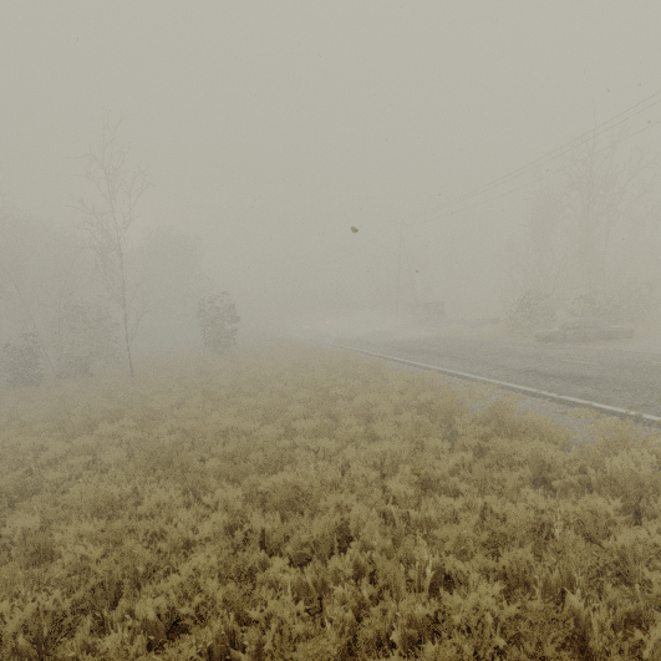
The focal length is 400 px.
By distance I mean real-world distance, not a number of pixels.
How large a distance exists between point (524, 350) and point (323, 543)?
15759 mm

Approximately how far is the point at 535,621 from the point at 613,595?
1.03m

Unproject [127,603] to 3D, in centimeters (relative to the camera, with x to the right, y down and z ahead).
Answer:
(-230, 311, 437)

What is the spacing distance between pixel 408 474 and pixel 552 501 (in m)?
2.07

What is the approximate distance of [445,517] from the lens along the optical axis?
18.1 feet

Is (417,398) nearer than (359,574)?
No

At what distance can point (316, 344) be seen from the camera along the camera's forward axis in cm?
3257

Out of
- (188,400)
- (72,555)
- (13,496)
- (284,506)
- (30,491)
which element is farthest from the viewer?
(188,400)

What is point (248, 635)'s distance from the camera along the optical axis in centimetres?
365

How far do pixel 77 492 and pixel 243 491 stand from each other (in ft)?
10.9

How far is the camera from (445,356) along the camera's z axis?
18.7 m

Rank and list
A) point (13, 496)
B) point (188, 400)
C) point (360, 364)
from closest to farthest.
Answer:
1. point (13, 496)
2. point (188, 400)
3. point (360, 364)

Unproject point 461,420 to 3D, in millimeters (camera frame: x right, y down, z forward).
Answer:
(2968, 2063, 8865)

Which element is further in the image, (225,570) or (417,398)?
(417,398)

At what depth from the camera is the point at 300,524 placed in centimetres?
571

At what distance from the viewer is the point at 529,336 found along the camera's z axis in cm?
2406

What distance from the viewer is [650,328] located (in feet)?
73.8

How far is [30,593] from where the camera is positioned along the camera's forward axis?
4434 millimetres

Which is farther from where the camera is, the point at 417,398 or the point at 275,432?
the point at 417,398

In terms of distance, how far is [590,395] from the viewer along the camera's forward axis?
10153 mm

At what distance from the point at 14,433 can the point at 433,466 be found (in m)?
12.2

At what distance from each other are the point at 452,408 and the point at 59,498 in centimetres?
837
